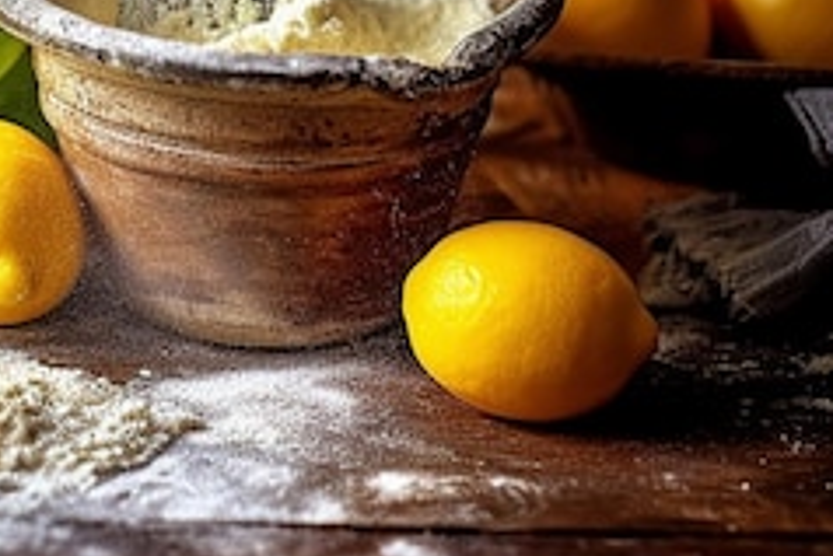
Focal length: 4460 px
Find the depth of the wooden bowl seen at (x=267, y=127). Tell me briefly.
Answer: About 1.40 m.
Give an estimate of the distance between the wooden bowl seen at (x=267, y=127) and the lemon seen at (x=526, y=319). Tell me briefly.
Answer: Looks like 0.10 m.
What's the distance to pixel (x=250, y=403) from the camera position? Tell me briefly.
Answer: Looks like 1.41 m.
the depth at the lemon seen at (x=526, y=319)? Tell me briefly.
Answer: About 1.38 m from the camera.
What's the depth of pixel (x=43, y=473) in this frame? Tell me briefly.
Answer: Looks like 1.36 m.
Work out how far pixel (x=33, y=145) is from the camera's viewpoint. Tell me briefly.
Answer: Estimated at 1.46 m.
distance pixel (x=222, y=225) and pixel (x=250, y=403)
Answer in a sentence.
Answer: My estimate is 0.06 m.
